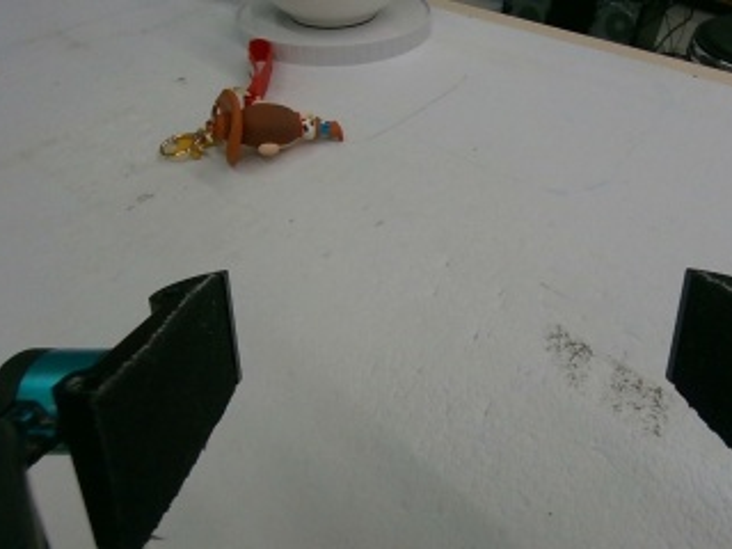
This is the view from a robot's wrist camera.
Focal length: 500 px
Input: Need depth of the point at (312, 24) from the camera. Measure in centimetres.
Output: 39.7 cm
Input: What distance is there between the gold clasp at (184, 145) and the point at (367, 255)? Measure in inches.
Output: 5.7 in
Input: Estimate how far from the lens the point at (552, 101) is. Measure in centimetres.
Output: 33.2 cm
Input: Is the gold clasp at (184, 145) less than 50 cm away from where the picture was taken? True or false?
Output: True
